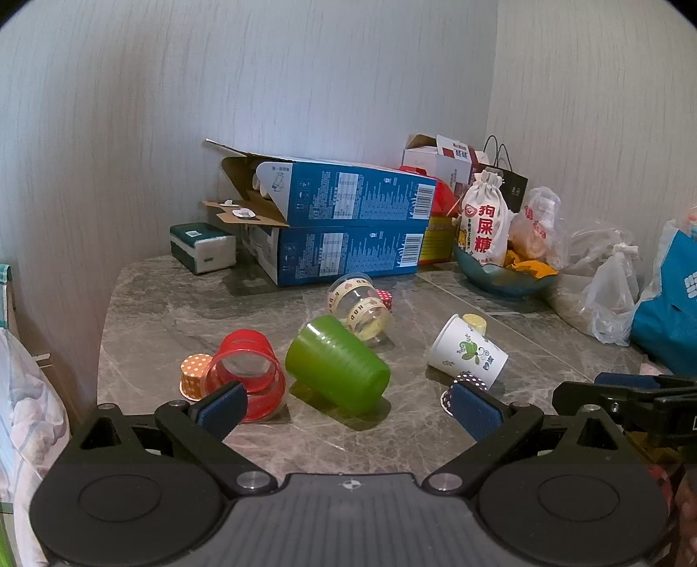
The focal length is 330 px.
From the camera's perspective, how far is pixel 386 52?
668 mm

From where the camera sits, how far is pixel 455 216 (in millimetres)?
722

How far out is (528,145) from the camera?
87.7cm

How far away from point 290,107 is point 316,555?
78.2cm

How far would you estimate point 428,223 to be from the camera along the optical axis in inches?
27.07

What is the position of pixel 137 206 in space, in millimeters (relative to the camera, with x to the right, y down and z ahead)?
(-430, -214, 542)

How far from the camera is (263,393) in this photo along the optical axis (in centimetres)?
28.6

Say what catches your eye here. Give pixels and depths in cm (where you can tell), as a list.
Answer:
- tissue pack (203, 247): 53.0 cm
- green plastic cup (338, 364): 28.6 cm
- red clear cup (248, 373)
- white pouch (484, 227): 58.0 cm
- grey marble table (183, 305): 44.4 cm

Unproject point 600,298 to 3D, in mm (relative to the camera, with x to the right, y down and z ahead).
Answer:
(519, -26, 519)

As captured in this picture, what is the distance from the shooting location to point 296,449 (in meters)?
0.26

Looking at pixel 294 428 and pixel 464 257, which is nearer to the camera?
pixel 294 428

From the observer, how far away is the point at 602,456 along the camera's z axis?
0.06 metres

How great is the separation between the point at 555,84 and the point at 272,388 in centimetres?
119.3

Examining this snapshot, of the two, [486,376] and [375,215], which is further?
[375,215]

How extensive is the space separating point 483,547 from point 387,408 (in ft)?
0.94

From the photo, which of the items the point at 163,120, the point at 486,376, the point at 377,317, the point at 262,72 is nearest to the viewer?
the point at 486,376

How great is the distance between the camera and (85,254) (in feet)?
1.66

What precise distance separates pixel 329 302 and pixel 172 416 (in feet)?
1.14
